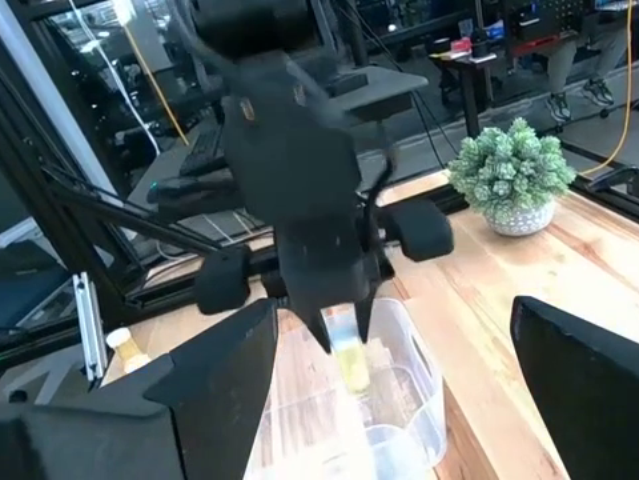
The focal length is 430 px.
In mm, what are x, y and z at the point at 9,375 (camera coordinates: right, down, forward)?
(-481, 211, 715)

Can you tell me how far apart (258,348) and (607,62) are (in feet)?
11.843

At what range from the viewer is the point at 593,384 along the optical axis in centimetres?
7.0

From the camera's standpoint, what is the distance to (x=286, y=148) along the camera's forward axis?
204 mm

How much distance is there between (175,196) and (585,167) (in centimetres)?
233.5

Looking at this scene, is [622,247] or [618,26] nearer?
[622,247]

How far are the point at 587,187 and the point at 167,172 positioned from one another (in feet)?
3.175

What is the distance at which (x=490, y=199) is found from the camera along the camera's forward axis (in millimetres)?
521

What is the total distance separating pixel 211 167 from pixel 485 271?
0.764 metres

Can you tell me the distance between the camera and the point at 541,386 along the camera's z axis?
3.42 inches

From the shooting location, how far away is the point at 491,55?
210.2 cm

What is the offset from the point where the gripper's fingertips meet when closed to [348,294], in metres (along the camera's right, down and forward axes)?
(-0.003, 0.015, 0.155)

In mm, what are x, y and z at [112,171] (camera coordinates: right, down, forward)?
(-1579, -527, 3454)

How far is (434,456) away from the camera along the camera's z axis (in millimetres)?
336

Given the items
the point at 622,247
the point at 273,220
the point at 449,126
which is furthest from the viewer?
the point at 449,126

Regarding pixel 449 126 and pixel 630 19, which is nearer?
pixel 630 19

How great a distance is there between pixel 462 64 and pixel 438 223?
90.43 inches

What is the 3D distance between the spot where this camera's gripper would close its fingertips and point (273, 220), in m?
0.122

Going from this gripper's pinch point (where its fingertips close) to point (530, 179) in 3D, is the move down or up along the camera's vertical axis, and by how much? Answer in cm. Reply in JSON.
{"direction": "up", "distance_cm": 9.2}

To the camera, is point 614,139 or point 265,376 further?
point 614,139

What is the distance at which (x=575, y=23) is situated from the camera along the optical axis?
1.953m

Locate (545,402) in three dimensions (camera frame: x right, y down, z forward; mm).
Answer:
(47, 34, 86)

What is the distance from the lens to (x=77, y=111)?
3281 mm

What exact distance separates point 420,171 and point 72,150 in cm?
246.8

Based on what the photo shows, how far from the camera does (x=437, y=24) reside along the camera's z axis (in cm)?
328.7

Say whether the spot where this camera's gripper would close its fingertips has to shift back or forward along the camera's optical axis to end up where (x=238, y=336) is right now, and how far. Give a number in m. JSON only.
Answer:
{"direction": "back", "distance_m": 0.024}

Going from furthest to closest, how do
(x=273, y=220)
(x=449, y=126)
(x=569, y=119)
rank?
(x=449, y=126) > (x=569, y=119) > (x=273, y=220)
